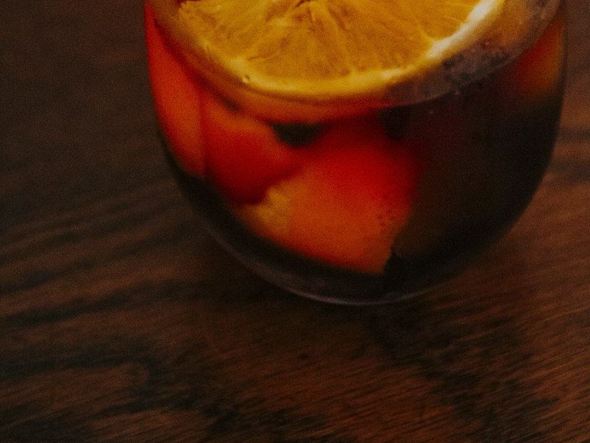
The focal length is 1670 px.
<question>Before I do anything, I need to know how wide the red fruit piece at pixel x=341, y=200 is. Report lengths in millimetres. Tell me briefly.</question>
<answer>The estimated width of the red fruit piece at pixel x=341, y=200 is 28 millimetres.</answer>
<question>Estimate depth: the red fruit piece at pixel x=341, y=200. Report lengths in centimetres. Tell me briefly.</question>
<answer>Along the camera's viewing axis, the red fruit piece at pixel x=341, y=200 is 33.9 centimetres out.</answer>
